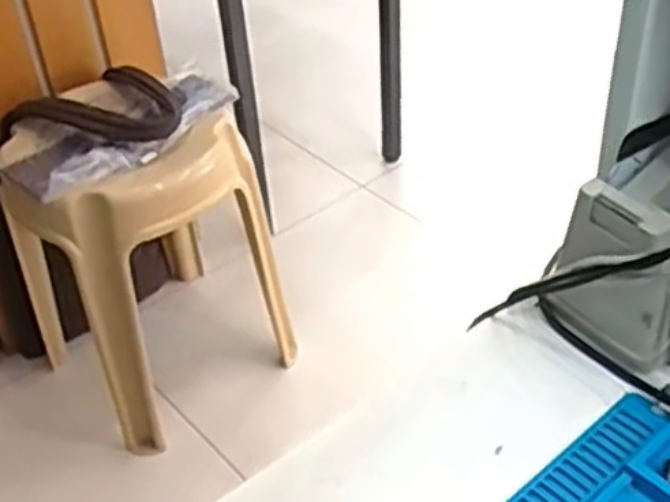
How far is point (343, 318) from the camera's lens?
1678 mm

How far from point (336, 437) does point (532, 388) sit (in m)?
0.108

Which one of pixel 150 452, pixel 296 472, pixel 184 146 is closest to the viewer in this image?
pixel 296 472

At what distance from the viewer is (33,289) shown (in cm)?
148.1

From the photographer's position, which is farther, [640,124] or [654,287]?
[640,124]

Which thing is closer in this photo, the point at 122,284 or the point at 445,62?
the point at 122,284

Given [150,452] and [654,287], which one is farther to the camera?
[150,452]

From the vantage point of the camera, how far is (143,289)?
1.697m

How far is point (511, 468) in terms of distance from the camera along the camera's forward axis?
0.470 m

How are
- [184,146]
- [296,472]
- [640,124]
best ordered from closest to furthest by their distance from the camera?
[296,472], [640,124], [184,146]

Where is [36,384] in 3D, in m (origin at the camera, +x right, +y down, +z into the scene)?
(-0.497, 0.221, 1.572)

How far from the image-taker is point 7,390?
1.571 metres

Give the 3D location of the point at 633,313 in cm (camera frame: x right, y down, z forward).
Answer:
(15.5, 3.2, 49.1)

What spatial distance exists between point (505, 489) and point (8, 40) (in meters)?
1.150

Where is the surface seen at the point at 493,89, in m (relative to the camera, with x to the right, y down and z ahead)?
(0.323, -0.330, 1.931)

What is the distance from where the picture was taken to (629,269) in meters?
0.475

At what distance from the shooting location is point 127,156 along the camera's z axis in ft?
3.933

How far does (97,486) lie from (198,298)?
14.93 inches

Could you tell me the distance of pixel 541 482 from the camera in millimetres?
460

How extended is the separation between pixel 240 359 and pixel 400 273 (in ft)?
1.183

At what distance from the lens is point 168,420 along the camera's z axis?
143.8 centimetres

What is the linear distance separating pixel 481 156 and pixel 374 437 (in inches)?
61.00

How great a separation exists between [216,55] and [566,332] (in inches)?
42.71
